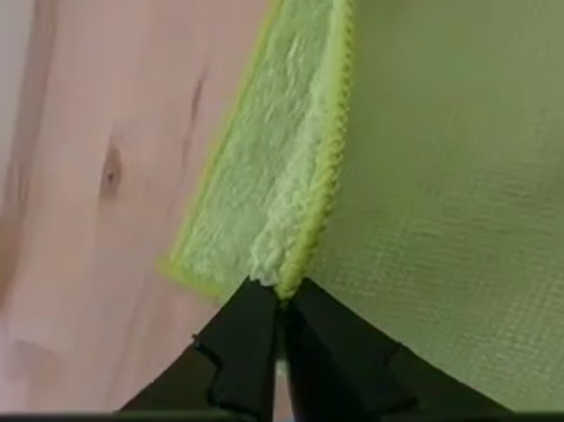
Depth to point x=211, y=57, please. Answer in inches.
7.0 inches

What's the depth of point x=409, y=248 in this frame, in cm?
15.1 centimeters

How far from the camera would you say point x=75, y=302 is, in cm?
19.2 centimeters

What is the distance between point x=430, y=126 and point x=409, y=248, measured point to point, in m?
0.033 meters

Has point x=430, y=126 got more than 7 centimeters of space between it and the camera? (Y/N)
Y

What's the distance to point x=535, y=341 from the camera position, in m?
0.144 meters

